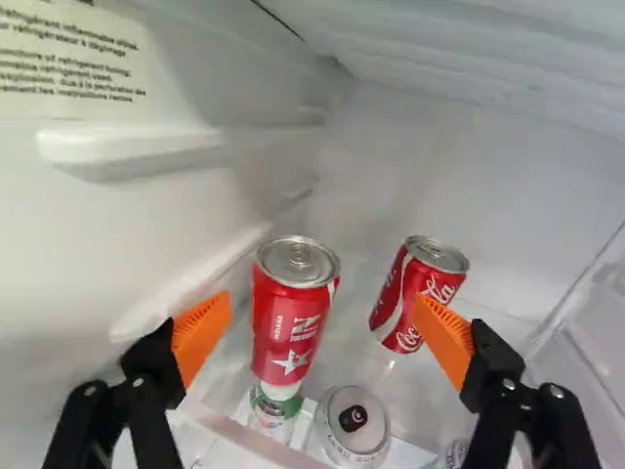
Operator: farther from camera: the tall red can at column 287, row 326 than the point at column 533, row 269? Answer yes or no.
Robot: No.
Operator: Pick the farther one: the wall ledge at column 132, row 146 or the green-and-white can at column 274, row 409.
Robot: The green-and-white can.
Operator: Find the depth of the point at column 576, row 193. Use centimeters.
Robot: 25.5 centimeters.
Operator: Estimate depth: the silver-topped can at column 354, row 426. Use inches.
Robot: 7.2 inches.
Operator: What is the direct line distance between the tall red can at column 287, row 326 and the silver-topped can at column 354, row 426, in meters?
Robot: 0.111 meters.
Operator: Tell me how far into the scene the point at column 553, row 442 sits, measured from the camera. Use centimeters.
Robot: 8.2 centimeters.
